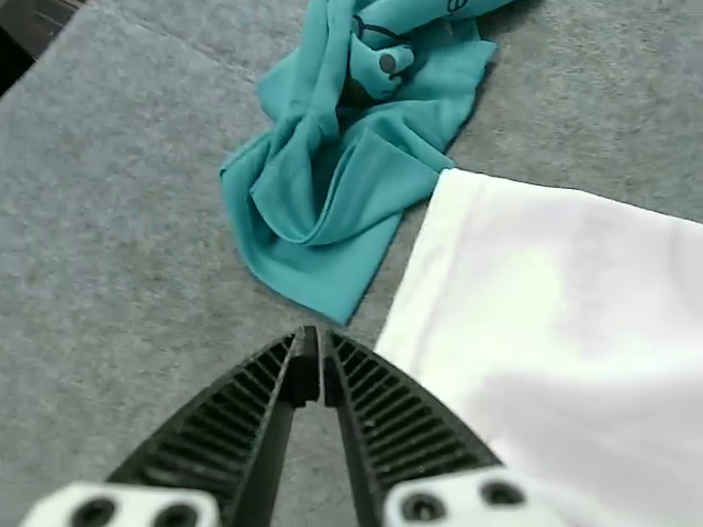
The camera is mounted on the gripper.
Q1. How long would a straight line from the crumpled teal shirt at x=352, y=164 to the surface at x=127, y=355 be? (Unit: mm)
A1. 150 mm.

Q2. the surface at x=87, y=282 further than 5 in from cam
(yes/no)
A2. Yes.

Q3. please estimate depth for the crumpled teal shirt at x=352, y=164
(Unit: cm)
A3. 24.5 cm.

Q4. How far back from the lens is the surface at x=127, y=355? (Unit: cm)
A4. 25.8 cm.

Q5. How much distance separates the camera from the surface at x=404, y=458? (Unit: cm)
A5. 8.3 cm.

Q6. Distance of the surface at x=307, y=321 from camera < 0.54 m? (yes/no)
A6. Yes.

